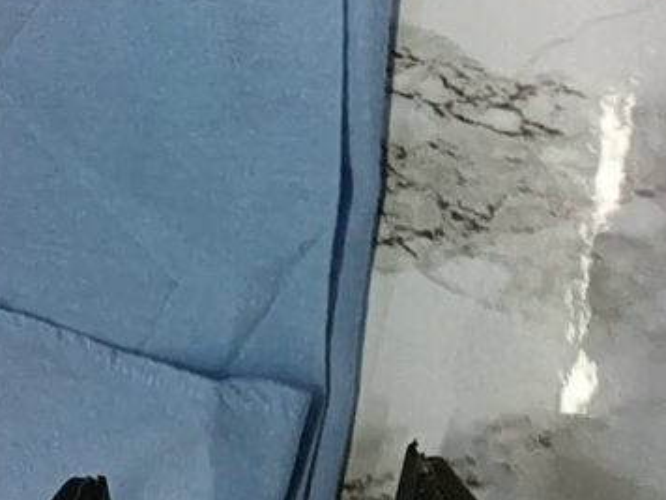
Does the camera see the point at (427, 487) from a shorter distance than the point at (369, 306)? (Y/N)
Y

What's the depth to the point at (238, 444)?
Roughly 12.3 cm.

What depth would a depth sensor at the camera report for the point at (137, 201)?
About 14.2 cm from the camera.

